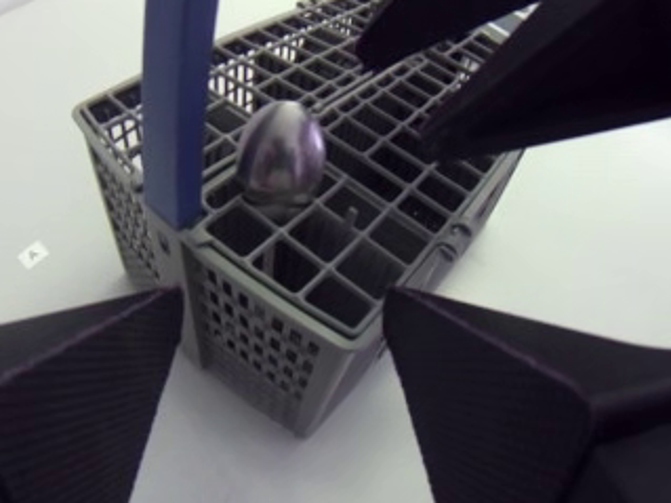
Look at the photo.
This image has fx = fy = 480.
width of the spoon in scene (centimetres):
2.8
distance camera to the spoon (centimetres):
14.7
